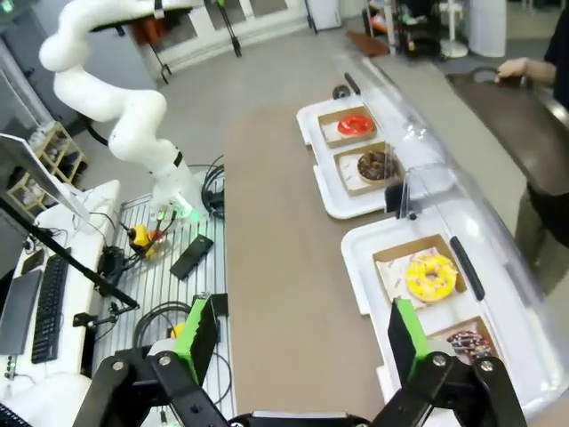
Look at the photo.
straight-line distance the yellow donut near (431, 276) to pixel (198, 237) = 0.678 m
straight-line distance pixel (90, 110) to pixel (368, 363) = 0.883 m
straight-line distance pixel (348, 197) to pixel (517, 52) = 3.510 m
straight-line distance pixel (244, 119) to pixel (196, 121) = 2.034 m
